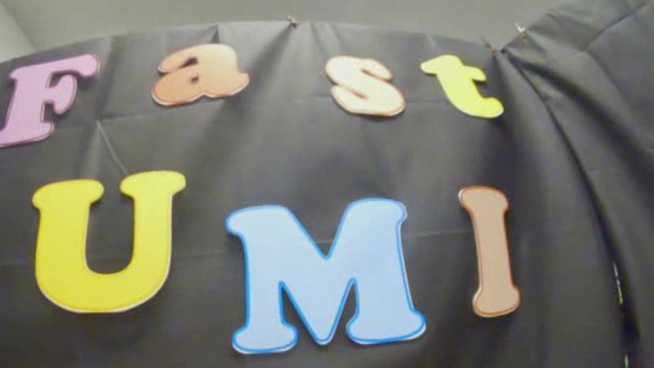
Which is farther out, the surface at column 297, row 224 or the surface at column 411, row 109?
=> The surface at column 411, row 109
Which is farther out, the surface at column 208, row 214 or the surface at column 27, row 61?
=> The surface at column 27, row 61
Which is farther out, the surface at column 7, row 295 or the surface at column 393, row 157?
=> The surface at column 393, row 157
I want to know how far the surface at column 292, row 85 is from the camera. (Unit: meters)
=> 1.001 m
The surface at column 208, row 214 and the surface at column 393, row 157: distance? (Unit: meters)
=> 0.452 m
